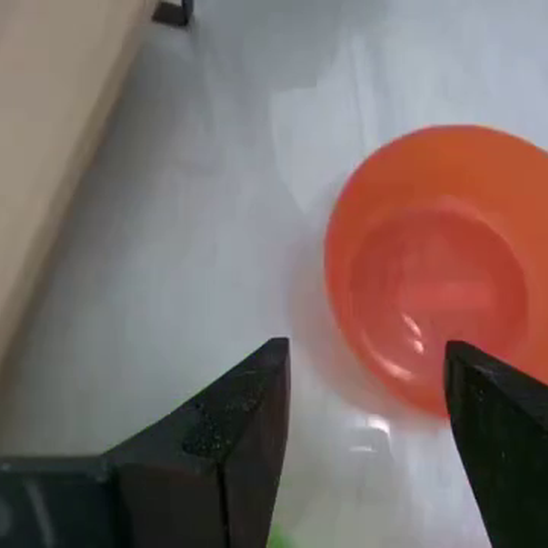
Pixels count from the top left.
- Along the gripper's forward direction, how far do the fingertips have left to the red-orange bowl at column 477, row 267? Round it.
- 12 centimeters
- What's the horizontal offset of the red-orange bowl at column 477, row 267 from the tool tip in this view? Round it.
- right 6 centimeters
